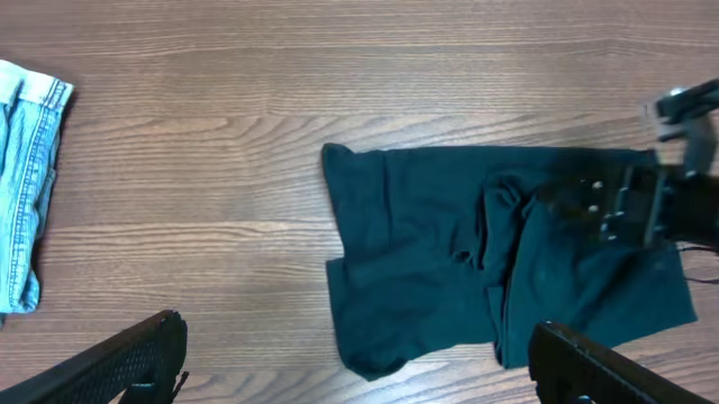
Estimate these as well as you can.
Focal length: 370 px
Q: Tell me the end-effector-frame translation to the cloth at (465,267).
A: Right: 11.8 cm, down: 17.3 cm, forward: 26.5 cm.
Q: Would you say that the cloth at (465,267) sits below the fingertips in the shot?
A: Nope.
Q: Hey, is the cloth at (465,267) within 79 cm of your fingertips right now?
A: Yep.
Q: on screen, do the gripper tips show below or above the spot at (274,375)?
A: Above.
